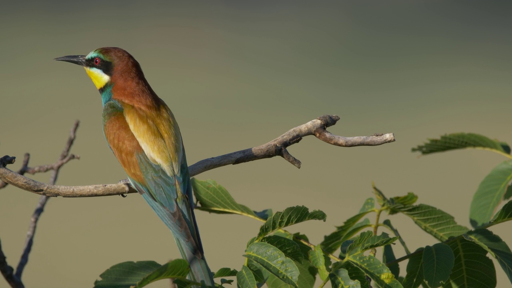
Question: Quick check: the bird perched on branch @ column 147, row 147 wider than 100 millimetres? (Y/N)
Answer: N

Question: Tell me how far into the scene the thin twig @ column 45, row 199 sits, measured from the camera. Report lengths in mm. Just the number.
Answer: 566

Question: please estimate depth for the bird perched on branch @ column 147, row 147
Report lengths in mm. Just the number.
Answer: 663

